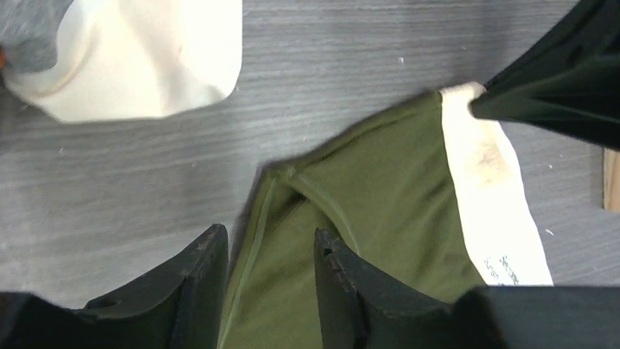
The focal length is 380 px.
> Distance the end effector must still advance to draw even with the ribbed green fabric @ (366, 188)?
Something like 56 mm.
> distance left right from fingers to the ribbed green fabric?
Approximately 55 mm right.
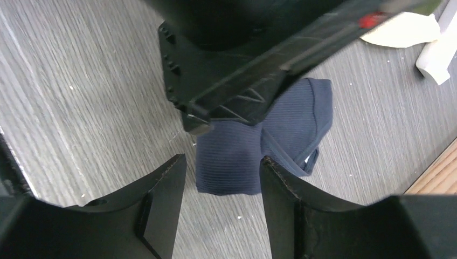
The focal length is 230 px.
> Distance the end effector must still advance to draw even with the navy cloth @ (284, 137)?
Something like 48 mm.
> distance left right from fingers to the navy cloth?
Approximately 56 mm right.
